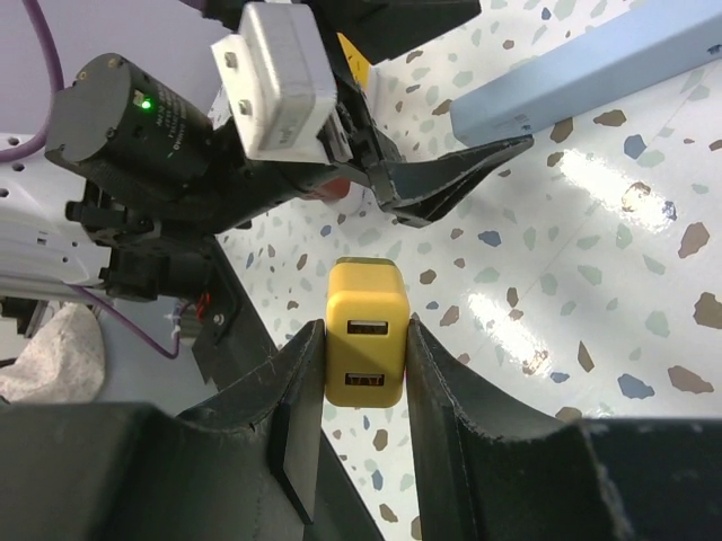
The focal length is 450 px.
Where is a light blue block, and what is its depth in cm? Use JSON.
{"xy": [666, 38], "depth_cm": 23.2}
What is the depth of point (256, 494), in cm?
6.1
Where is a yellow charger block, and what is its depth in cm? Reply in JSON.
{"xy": [367, 309], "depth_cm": 13.2}
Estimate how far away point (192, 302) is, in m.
0.59
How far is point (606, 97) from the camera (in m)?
0.28
